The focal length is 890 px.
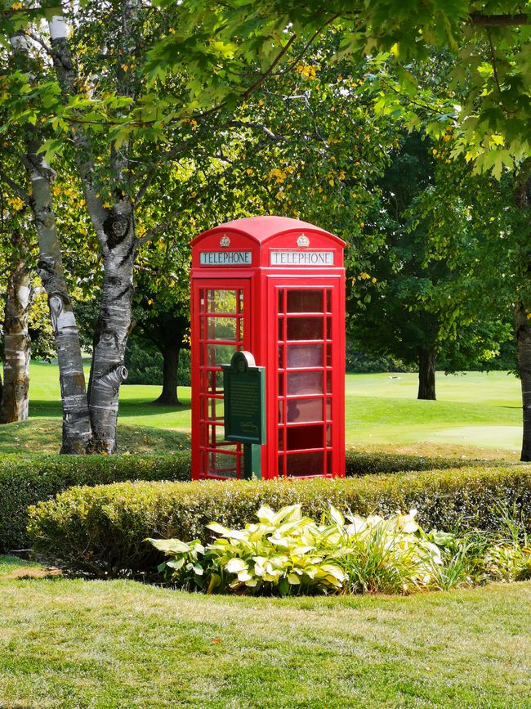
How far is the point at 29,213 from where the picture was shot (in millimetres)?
17078

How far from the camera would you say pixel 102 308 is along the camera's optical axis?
41.9 feet

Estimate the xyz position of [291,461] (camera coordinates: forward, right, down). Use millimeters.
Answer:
(9203, 265, 1104)

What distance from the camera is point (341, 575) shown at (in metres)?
6.69

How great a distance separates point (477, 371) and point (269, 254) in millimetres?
42491

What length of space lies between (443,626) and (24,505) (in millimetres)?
4542

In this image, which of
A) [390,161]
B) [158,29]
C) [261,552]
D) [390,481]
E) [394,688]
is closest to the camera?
[394,688]

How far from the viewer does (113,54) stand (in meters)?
11.7

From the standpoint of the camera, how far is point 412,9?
4445mm

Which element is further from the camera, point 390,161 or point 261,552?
point 390,161

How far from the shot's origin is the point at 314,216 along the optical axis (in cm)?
1310

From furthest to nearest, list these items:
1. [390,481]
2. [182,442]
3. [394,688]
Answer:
[182,442] > [390,481] > [394,688]

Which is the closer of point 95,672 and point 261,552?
point 95,672

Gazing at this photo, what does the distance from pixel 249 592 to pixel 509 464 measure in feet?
13.5

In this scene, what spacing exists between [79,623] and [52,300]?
7.52 m

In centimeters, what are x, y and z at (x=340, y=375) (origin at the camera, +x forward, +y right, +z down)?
(931, 78, 22)

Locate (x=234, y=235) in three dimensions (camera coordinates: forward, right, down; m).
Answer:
(8.88, -0.31, -1.18)

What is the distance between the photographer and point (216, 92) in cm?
664

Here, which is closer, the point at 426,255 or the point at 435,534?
the point at 435,534

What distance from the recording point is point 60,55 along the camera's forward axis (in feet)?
39.5

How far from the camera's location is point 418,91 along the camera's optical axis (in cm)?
1197

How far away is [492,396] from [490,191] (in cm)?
2341

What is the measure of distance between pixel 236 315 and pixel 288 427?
1272 mm
